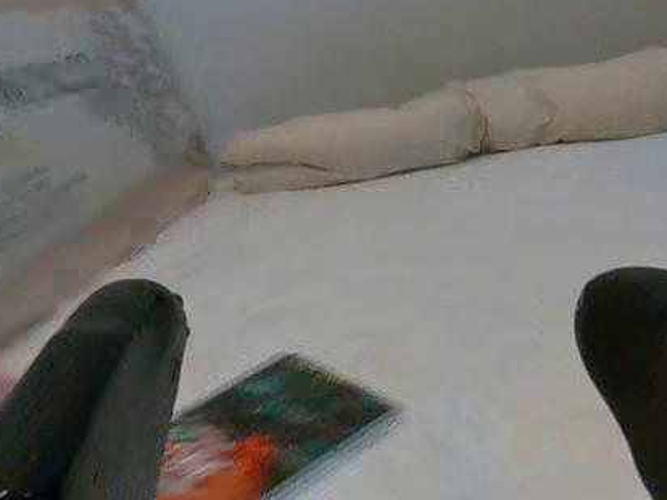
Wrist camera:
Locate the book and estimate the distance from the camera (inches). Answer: <258, 447>, 18.6 inches
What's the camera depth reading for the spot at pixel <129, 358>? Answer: 3.0 inches
